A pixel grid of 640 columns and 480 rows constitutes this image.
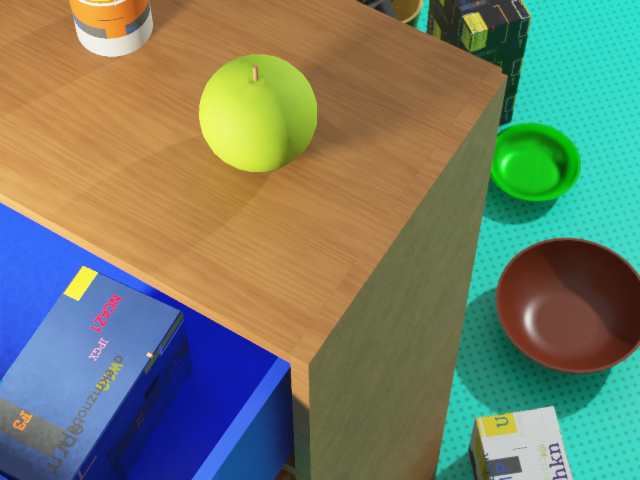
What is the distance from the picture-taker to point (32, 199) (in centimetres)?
71.0

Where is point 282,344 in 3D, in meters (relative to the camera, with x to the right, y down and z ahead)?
(-0.018, 0.050, 0.665)

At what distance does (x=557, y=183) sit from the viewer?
1.409m

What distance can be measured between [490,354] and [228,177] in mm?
647

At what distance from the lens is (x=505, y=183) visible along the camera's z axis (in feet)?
4.623

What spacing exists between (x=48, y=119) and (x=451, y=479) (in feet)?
2.094

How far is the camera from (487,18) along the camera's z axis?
51.63 inches

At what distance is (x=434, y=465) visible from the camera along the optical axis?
1196mm

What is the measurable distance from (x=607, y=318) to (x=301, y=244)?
0.698 metres

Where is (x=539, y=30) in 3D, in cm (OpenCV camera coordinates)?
(24.2, -23.1, 152.3)

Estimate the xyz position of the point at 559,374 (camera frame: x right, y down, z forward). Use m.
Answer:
(0.225, 0.127, 1.302)

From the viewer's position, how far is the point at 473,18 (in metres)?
1.312

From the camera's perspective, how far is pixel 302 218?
0.703 meters

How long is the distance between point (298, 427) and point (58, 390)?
128mm

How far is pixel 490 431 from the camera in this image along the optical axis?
3.906 ft

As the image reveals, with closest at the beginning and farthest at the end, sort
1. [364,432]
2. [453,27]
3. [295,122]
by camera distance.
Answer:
[295,122]
[364,432]
[453,27]

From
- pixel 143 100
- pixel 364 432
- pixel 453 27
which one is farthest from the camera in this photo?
pixel 453 27

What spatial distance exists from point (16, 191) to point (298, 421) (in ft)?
0.619

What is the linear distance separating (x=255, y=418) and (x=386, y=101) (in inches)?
7.29

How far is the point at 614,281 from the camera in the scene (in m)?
1.330

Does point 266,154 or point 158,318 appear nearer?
point 266,154
